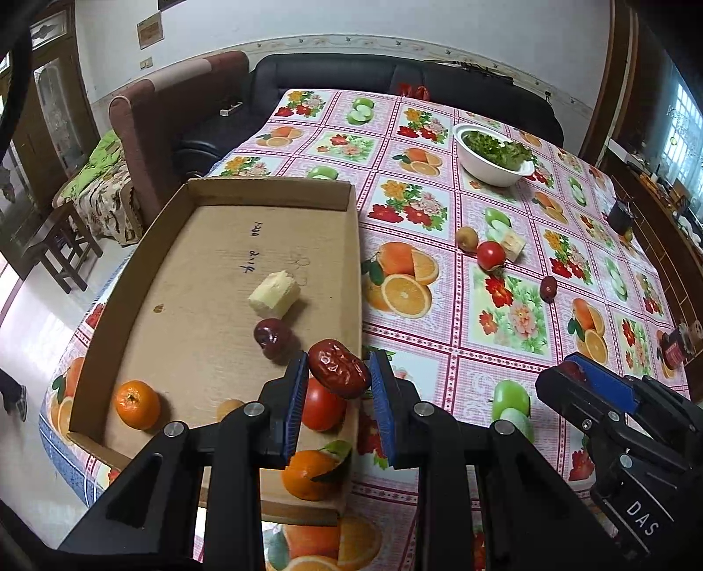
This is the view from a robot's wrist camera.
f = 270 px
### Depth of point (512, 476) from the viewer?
In this image, the depth of point (512, 476) is roughly 4.5 cm.

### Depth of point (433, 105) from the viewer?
In this image, the depth of point (433, 105) is roughly 44.4 cm.

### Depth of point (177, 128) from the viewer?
In this image, the depth of point (177, 128) is roughly 100.4 cm.

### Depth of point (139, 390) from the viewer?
In this image, the depth of point (139, 390) is roughly 14.0 cm.

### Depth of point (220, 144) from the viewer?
In this image, the depth of point (220, 144) is roughly 104.2 cm.

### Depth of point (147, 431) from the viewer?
In this image, the depth of point (147, 431) is roughly 14.5 cm.

